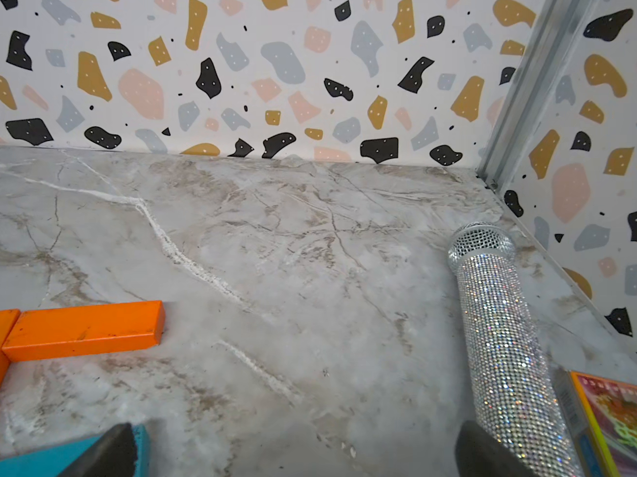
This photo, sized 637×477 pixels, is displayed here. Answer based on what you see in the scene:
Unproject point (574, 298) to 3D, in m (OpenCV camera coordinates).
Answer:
(0.214, 0.047, 0.289)

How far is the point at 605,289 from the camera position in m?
0.353

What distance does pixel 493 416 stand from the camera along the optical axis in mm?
172

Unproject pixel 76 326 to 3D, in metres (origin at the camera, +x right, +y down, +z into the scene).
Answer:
(-0.156, 0.053, 0.199)

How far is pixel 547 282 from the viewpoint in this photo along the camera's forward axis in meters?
0.301

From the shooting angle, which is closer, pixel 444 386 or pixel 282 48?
pixel 444 386

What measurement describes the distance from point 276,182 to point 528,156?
338 millimetres

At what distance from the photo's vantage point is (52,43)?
1.270ft

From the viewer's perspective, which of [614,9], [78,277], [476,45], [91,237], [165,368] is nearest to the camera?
[165,368]

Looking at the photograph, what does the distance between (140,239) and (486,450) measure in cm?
29.9

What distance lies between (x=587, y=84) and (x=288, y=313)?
0.399 m

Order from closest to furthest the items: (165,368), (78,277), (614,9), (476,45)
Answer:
(165,368) < (78,277) < (614,9) < (476,45)

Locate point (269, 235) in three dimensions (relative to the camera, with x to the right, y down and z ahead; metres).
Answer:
(-0.048, -0.002, 0.316)

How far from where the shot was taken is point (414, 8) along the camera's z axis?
0.404m

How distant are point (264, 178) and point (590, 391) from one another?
1.112ft

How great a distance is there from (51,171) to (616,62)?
613 millimetres

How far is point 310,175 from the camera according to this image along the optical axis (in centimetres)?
41.5

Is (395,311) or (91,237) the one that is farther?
(91,237)

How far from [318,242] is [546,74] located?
1.138 feet

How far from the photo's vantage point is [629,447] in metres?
0.174

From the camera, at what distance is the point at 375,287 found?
277 millimetres

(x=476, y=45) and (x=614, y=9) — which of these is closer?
(x=614, y=9)

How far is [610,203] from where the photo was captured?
352 mm
